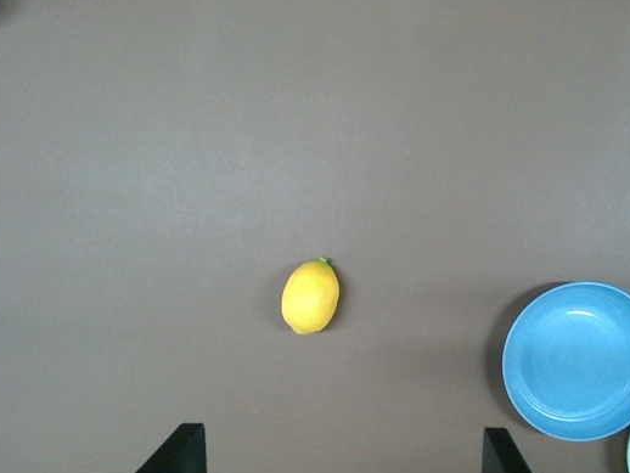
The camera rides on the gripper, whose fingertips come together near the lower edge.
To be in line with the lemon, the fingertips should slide 6 centimeters left.
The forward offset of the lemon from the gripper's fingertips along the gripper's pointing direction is 37 centimeters.
